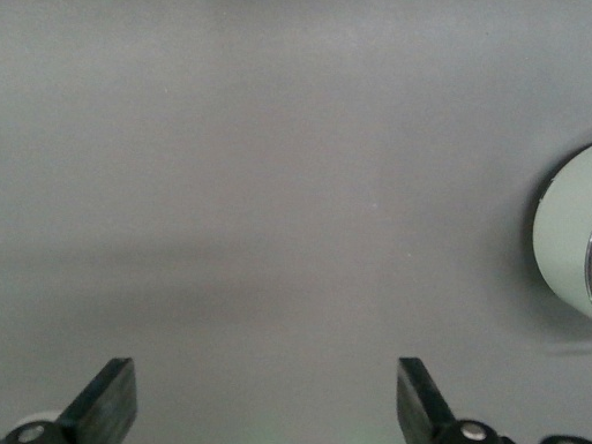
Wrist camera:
the spot at (x=43, y=172) z distance from camera ... 57.7 centimeters
nearer the camera, the spot at (x=403, y=365) or the spot at (x=314, y=283) ... the spot at (x=403, y=365)
camera range to the spot at (x=293, y=167) ... 58.2 centimeters
the spot at (x=170, y=110) depth from viewpoint ... 56.1 centimeters
depth reading for the spot at (x=474, y=313) ... 63.7 centimeters
